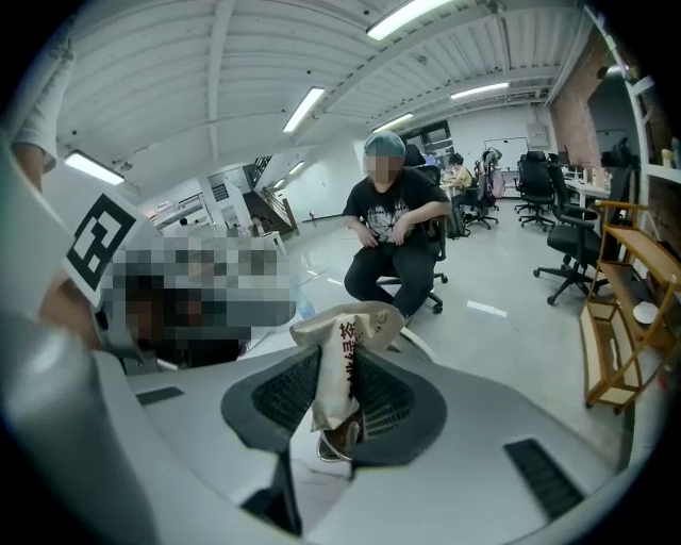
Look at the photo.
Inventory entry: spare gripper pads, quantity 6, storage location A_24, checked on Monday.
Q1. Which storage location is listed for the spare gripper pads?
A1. The spare gripper pads are listed at storage location A_24.

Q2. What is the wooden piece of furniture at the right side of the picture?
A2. A shelf cart

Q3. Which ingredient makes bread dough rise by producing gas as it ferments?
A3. Yeast

Q4. What is the depth value of the pale paper tea bag at 346,356?
A4. ~0.3 ft

Q5. Which is the more distant of the spot at pixel 301,269 and the spot at pixel 409,269?
A5. The spot at pixel 301,269

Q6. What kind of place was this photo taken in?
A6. It was taken in an open office or workshop with a shiny pale floor and strip lights on the ceiling.

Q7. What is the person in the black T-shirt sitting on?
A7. The person in the black T-shirt is sitting on an office chair.

